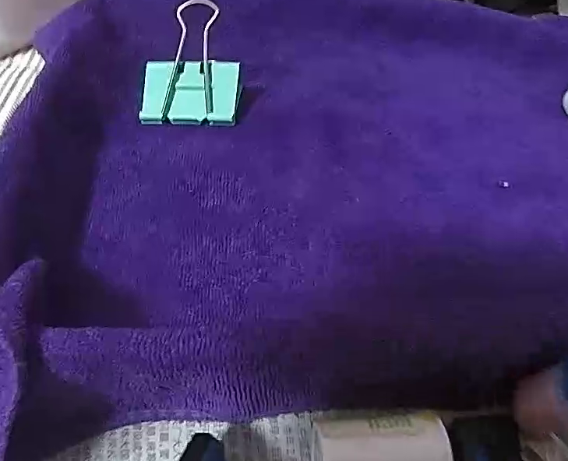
(1) Which of these two is further from the camera: the spot at (545,262), the spot at (527,426)? Tell me briefly.
Solution: Probably the spot at (545,262).
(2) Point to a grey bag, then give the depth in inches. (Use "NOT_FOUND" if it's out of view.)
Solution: NOT_FOUND
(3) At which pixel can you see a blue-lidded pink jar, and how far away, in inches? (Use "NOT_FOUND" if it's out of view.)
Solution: NOT_FOUND
(4) What's the camera's distance to the spot at (431,245) (inches)? Tell me briefly.
Solution: The camera is 6.5 inches from the spot at (431,245).
